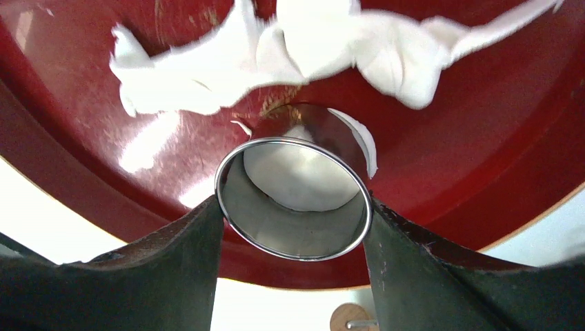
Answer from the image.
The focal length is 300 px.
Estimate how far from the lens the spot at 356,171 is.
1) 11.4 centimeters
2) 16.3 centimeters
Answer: 1
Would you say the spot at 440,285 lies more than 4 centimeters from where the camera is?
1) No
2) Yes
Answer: 2
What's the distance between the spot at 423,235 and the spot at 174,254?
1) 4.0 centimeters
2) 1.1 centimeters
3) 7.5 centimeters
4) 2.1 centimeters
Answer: 3
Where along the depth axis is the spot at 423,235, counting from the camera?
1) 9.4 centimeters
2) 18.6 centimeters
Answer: 1
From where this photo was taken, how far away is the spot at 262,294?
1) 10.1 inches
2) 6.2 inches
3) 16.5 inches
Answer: 1
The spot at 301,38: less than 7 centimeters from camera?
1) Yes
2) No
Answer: 2
